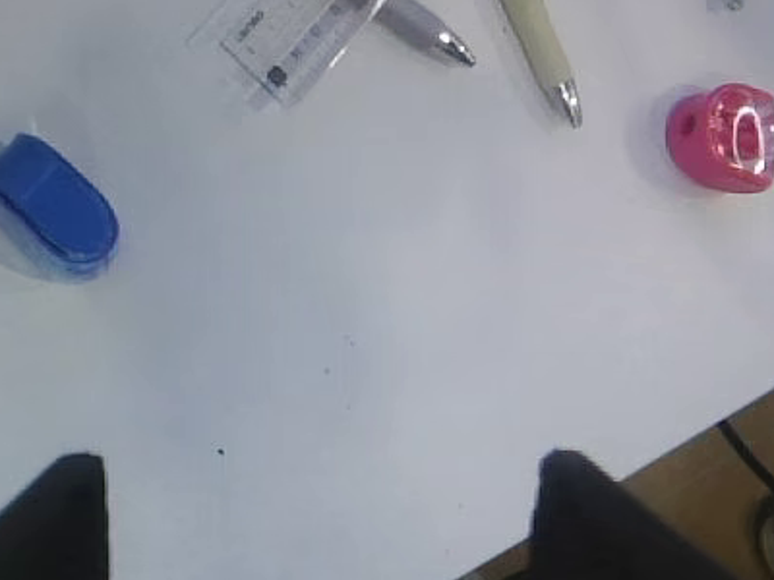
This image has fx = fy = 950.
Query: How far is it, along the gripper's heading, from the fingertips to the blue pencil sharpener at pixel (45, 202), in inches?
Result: That'd be 4.6 in.
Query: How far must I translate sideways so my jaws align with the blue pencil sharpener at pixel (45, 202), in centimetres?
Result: 6.5 cm left or so.
